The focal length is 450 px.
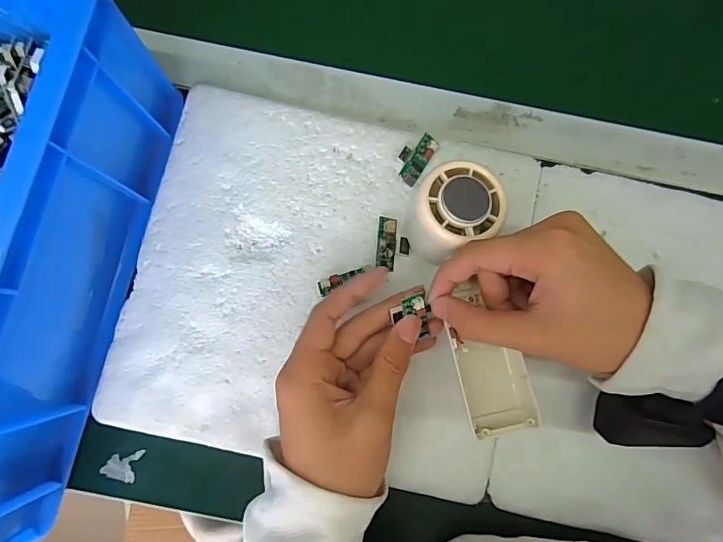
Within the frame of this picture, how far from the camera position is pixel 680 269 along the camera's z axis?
31.6cm

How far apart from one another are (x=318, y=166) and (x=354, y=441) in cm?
19.4

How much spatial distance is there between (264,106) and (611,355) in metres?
0.29

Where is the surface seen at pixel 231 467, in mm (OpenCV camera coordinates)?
(-96, 147, 341)

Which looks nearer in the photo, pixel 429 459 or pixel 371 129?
pixel 429 459

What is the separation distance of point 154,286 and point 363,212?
157 millimetres

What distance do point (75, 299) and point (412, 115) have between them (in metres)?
0.27

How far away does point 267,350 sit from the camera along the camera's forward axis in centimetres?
31.4

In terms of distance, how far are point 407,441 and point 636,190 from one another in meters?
0.25

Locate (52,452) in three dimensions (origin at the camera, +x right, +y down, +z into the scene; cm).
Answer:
(-20.2, 11.9, 30.5)

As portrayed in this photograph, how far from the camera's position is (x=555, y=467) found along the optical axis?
0.996 ft

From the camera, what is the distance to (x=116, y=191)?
0.989 ft

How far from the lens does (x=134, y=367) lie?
0.32 m

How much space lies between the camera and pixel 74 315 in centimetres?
29.1

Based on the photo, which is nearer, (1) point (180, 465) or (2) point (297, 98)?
(1) point (180, 465)

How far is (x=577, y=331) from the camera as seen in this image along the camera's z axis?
0.749 ft

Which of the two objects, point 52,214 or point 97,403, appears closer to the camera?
point 52,214

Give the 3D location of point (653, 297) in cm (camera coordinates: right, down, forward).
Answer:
(15.4, 1.4, 22.7)

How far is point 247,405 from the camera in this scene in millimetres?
311

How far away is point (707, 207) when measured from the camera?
1.071 ft

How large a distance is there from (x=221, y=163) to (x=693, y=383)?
1.070 feet
